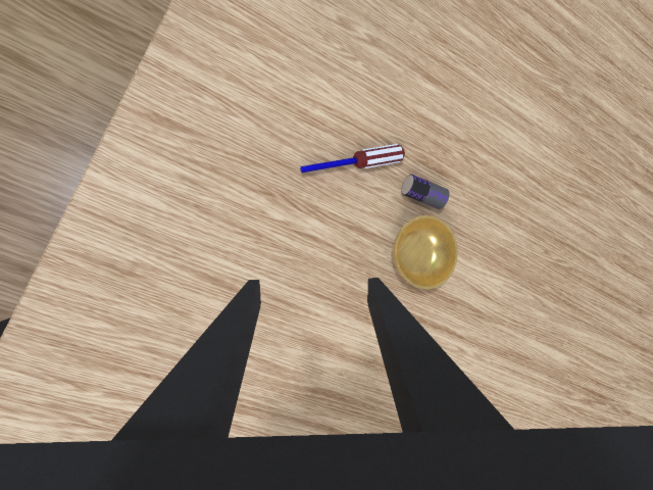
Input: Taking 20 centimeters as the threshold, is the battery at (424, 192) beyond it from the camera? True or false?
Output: True.
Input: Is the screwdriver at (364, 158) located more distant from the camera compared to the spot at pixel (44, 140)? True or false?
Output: False.
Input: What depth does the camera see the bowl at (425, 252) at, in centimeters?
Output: 47.5 centimeters.
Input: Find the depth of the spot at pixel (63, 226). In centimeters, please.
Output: 35.3 centimeters.
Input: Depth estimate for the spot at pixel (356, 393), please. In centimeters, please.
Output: 44.5 centimeters.
